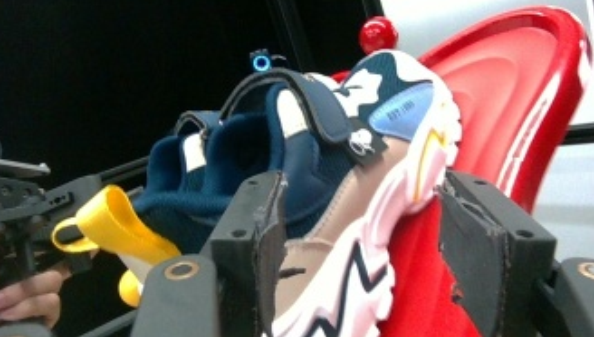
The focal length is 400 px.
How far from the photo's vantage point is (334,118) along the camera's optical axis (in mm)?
174

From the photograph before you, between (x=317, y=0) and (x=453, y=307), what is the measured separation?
1.560m

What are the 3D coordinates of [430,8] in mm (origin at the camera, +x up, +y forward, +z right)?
(640, 1547, 534)

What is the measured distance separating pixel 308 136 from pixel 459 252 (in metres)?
0.090

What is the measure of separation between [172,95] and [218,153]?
1156mm

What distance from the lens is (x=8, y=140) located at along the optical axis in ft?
3.344

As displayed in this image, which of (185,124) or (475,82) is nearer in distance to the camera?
(475,82)

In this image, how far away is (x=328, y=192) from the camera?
0.164 meters

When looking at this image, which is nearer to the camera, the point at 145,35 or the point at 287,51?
the point at 145,35

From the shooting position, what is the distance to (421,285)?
0.173m

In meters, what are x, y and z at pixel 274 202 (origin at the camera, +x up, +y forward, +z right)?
(-0.008, 0.091, -0.005)

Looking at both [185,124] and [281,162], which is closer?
[281,162]

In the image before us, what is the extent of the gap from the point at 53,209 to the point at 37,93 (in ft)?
3.054

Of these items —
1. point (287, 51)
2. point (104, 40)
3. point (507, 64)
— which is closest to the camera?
point (507, 64)

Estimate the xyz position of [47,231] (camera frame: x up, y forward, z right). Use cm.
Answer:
(-4.9, 32.2, -19.4)

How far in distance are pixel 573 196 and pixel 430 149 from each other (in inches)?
62.05

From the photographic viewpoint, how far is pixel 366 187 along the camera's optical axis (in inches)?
7.05

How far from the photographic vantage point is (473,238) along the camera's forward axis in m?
0.081

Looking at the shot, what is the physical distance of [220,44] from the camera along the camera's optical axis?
1.378 meters

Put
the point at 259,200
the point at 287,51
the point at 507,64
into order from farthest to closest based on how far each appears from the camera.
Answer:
1. the point at 287,51
2. the point at 507,64
3. the point at 259,200

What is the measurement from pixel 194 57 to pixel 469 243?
4.417ft

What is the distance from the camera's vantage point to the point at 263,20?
1483 mm

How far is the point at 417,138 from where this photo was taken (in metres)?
0.204
